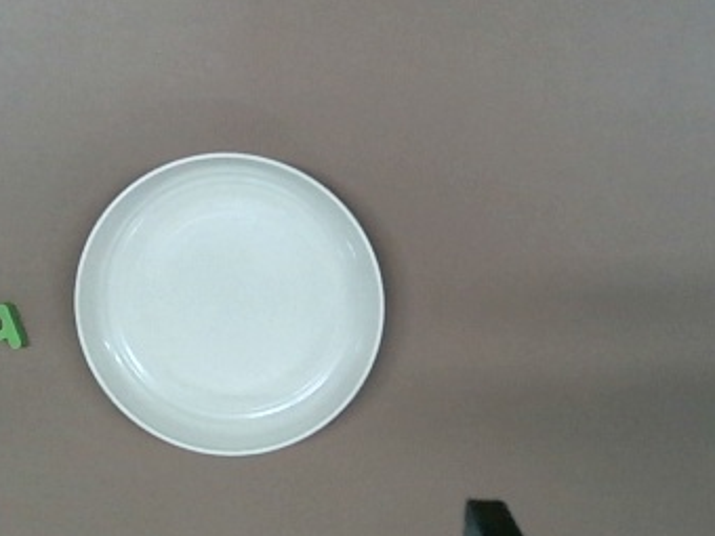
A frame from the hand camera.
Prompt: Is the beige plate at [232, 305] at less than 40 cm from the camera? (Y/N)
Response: N

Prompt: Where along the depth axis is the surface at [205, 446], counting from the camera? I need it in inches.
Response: ~21.3 in

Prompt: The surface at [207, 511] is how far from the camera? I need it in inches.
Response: ~22.4 in

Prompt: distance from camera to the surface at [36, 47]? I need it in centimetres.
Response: ~50.5 cm

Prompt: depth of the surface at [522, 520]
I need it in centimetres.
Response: ~57.8 cm

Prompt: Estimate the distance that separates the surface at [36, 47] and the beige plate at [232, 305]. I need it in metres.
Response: ~0.212 m

